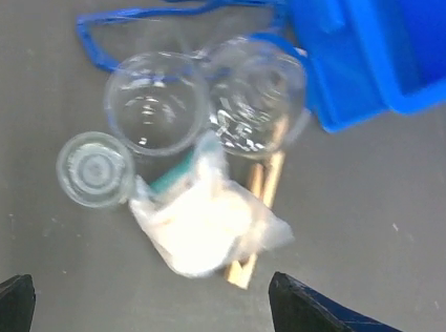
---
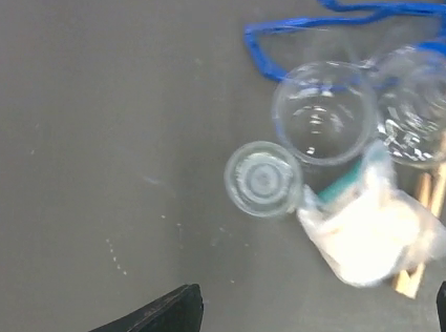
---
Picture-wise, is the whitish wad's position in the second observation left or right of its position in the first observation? right
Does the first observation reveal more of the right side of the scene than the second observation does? yes
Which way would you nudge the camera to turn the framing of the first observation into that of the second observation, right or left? left
